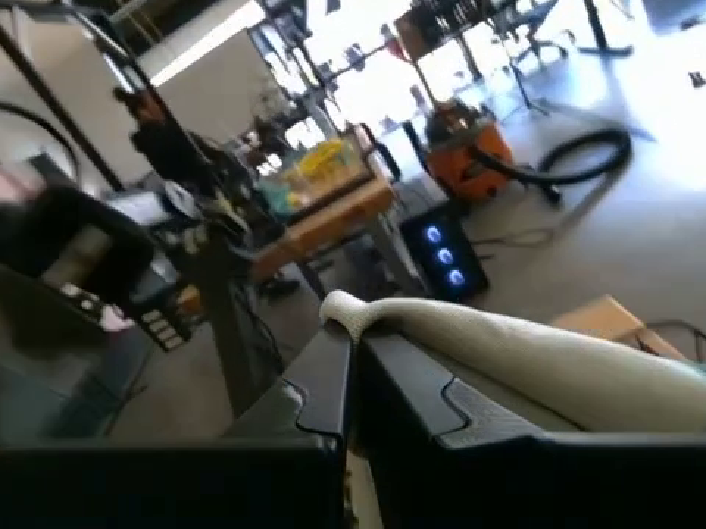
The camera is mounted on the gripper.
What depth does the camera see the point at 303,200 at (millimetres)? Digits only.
1733
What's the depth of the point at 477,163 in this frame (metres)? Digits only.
3.048
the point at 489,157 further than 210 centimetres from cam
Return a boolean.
True
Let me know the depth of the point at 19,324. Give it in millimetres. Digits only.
178
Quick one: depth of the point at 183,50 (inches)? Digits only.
148.1
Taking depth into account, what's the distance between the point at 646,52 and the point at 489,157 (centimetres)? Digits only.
168.5
